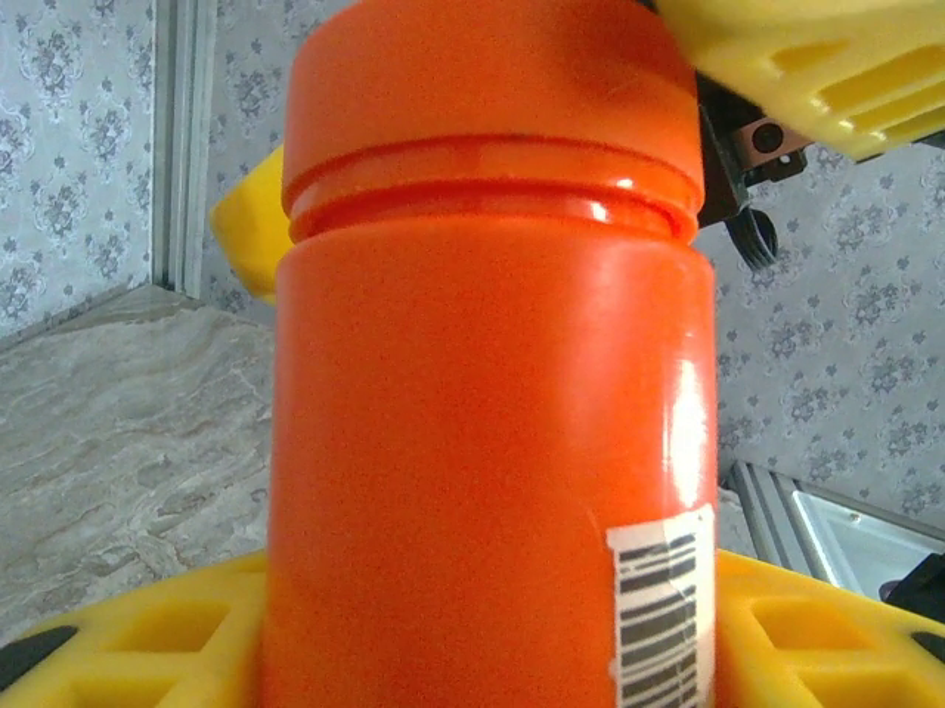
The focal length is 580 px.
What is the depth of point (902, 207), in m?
0.549
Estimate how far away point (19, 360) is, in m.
0.495
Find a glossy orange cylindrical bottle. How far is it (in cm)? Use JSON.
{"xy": [488, 444], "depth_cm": 4.9}
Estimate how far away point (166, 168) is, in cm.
64.3
